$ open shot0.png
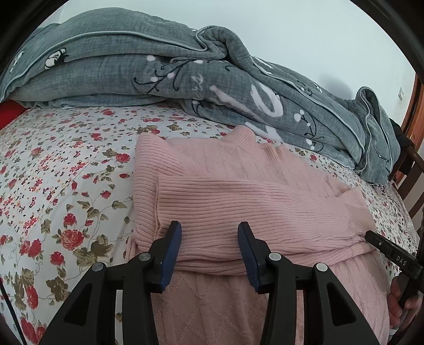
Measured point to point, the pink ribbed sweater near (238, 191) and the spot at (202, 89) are 25 centimetres apart.
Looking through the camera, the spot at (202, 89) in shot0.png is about 29 centimetres away.
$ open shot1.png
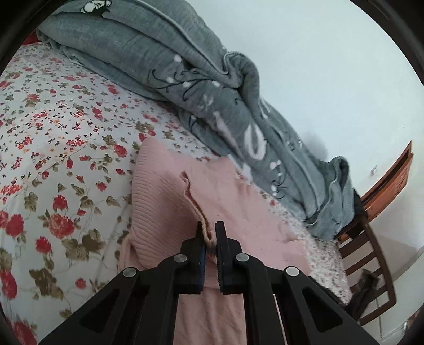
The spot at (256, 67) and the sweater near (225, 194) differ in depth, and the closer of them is the sweater near (225, 194).
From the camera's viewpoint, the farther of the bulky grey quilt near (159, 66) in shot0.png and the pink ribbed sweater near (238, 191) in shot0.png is the bulky grey quilt.
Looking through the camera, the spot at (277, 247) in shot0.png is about 12 centimetres away.
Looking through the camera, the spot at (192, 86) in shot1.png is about 29 centimetres away.
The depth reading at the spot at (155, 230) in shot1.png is 12 centimetres.
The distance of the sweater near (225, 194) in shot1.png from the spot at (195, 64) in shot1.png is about 28 centimetres.
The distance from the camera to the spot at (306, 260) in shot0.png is 12 centimetres.
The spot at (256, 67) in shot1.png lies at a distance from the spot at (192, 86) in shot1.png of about 19 centimetres.
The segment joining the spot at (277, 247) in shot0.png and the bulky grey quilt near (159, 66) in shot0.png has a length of 36 centimetres.
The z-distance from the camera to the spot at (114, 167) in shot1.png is 16 centimetres.
